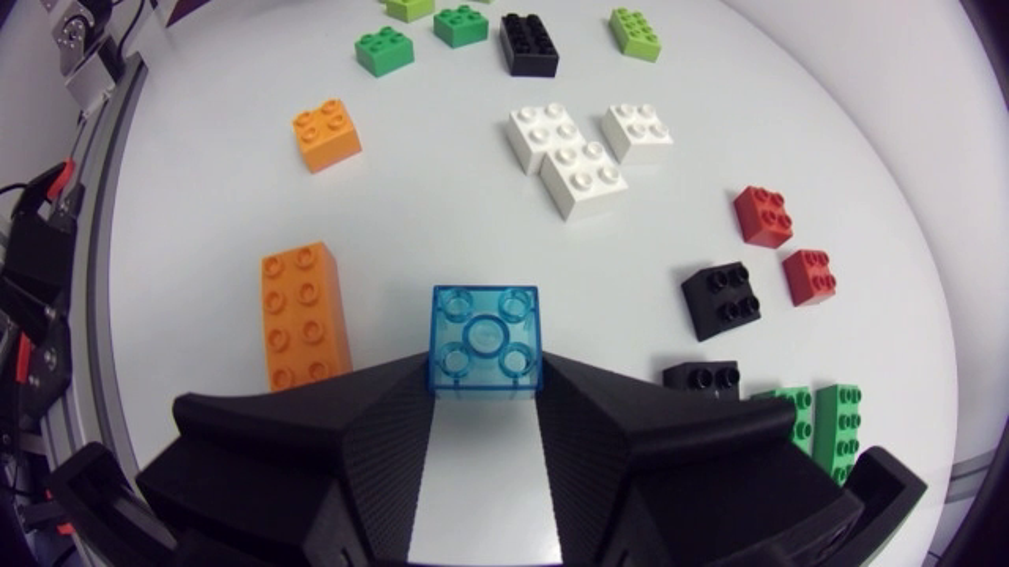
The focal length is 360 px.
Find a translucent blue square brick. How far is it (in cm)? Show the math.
Pixel: (484, 356)
Edges: (431, 341), (540, 343)
Size in pixels = √((540 − 431)² + (343 − 341)²) = 109 px
Physical size ≈ 3.3 cm
Depth = focal length × physical size / size in pixels = 360 × 3.3 / 109 = 10.9 cm
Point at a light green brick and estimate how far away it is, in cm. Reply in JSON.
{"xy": [628, 24], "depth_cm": 24.0}
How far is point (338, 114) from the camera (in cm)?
16.8
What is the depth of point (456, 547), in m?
0.109
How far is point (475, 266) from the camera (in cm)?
16.1
